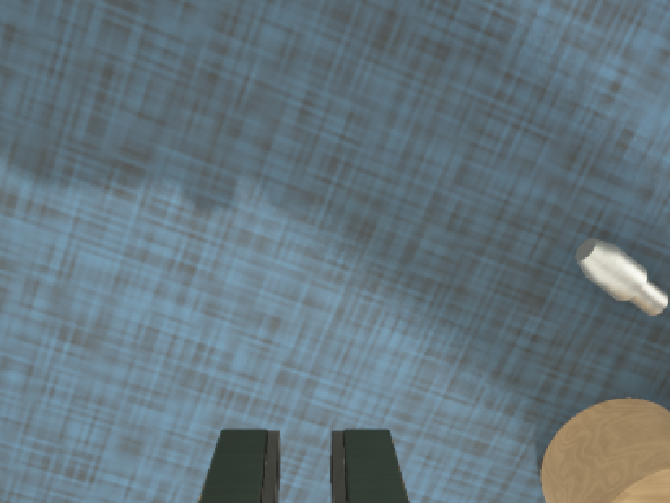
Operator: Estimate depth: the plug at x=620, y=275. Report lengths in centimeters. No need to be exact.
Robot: Close to 23 centimeters.
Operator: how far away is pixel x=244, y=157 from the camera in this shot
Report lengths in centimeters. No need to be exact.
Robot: Its depth is about 23 centimeters.
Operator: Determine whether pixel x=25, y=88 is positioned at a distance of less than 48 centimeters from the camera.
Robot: Yes.
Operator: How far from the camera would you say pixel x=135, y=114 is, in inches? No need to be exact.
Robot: Approximately 9 inches.
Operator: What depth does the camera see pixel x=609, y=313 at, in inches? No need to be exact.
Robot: It's roughly 10 inches from the lens.
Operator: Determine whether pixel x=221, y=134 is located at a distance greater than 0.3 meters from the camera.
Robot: No.
